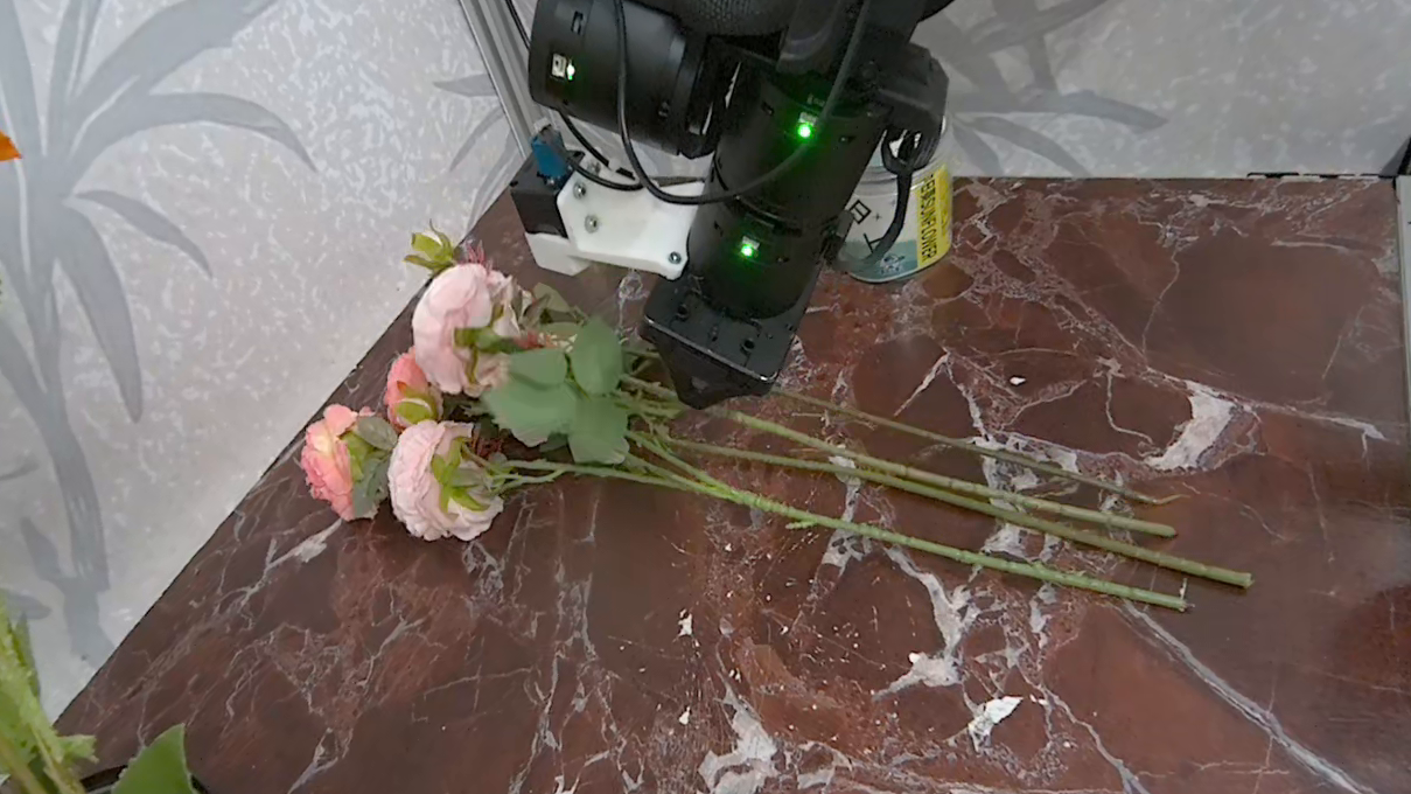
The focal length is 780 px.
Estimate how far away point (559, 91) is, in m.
0.280
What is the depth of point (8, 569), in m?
0.520
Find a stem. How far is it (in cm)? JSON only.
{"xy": [948, 482], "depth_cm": 44.4}
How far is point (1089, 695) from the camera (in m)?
0.354
